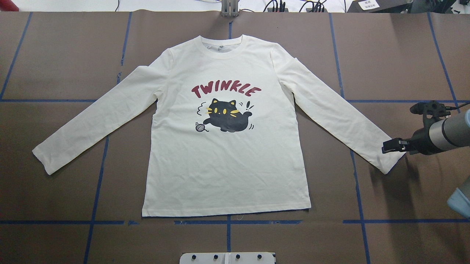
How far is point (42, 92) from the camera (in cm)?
89.9
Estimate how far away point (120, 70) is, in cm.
93.7
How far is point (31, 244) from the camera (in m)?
0.732
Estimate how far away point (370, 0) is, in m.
1.126
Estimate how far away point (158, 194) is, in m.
0.786
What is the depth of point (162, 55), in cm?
95.6
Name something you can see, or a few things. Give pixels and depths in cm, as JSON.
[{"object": "aluminium frame post", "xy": [230, 8], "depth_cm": 99.0}, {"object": "black power adapter brick", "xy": [394, 6], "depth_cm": 112.3}, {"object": "red cylinder bottle", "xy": [5, 5], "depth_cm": 110.9}]
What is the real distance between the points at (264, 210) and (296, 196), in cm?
10.8
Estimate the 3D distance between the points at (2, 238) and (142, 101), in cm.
55.6
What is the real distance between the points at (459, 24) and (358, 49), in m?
0.443
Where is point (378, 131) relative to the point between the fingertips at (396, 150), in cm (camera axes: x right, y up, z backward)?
-2.7, 6.0, -5.3
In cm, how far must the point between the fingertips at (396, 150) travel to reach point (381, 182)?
10.9
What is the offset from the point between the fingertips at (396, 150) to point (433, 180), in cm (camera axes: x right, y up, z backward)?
12.4, -9.4, -0.9
